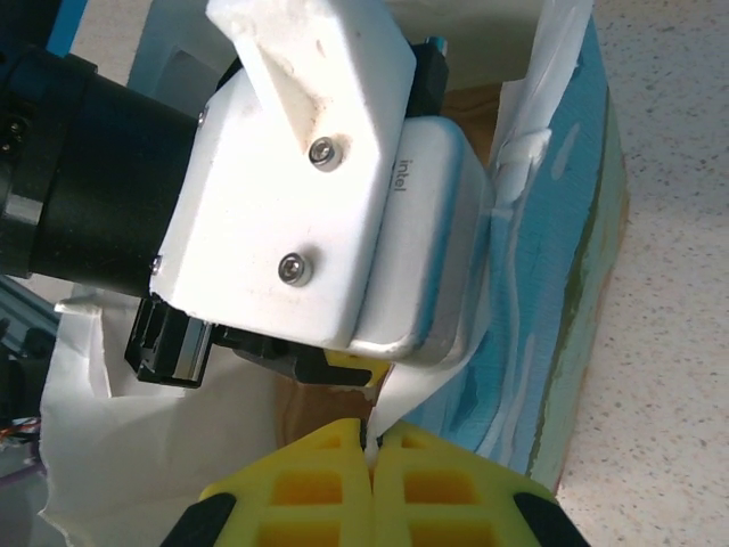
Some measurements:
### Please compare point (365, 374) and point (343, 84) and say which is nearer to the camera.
Point (343, 84)

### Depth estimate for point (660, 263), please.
Approximately 30.1cm

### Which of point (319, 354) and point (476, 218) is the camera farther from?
Point (319, 354)

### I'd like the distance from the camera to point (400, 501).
Approximately 6.1cm

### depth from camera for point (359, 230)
Approximately 6.7cm

